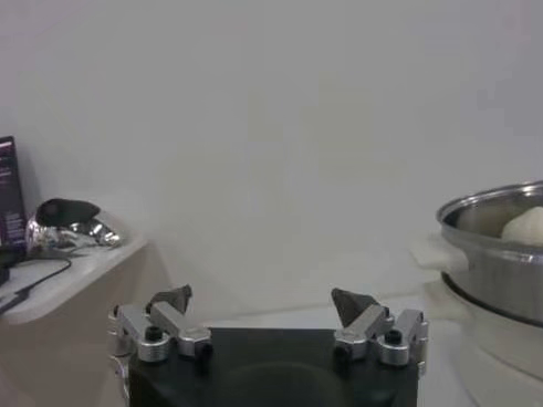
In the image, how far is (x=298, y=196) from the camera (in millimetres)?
686

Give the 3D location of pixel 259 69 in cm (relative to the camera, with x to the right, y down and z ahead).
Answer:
(-2.3, -24.2, 65.5)

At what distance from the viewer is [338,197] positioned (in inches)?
26.80

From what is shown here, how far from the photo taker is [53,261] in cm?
61.8

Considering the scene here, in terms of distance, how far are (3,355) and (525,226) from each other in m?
1.059

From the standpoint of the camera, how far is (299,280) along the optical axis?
71.2 cm

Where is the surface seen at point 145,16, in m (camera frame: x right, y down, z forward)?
(-0.233, -0.346, 0.656)

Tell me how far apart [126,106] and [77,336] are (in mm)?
517

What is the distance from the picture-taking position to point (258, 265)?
714 mm

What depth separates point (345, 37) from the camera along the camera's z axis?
0.636m

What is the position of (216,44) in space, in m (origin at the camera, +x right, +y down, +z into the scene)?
(-0.101, -0.288, 0.654)

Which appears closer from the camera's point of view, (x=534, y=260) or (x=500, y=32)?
(x=534, y=260)

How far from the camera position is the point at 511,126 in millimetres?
639

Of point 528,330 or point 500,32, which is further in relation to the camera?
point 500,32

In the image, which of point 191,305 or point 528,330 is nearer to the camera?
point 528,330

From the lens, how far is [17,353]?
2.648ft

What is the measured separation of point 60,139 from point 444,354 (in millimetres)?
777

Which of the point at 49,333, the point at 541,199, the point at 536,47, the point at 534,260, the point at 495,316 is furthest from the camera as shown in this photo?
the point at 49,333

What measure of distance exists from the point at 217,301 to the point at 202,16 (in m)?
0.544

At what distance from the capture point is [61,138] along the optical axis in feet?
2.317

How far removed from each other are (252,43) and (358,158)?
0.920 feet

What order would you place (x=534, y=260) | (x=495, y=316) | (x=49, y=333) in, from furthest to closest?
(x=49, y=333)
(x=495, y=316)
(x=534, y=260)

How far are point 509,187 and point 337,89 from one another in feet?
1.015
